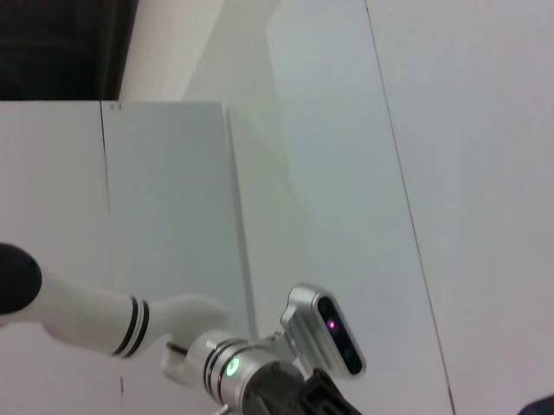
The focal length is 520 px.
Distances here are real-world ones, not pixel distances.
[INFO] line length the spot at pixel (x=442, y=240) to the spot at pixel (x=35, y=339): 1.07m.
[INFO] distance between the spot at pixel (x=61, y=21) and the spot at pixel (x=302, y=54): 3.89m.
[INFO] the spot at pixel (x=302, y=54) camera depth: 1.03m.
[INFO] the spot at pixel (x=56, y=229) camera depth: 1.42m.
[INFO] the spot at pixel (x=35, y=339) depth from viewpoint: 1.32m.
